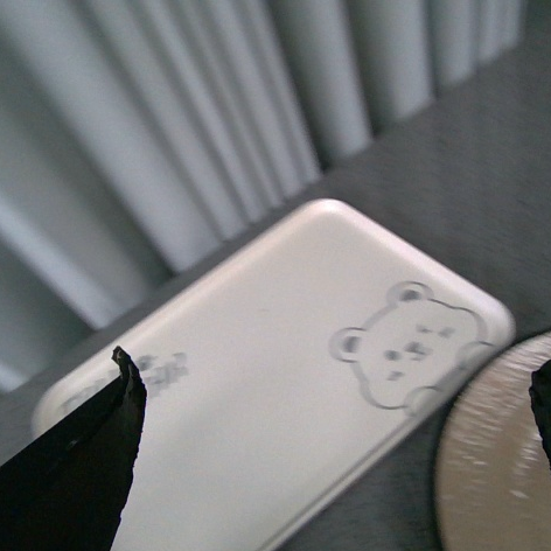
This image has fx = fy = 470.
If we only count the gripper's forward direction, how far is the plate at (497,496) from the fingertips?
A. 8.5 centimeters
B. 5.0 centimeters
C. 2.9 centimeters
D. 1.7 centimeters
A

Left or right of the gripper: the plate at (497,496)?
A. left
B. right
B

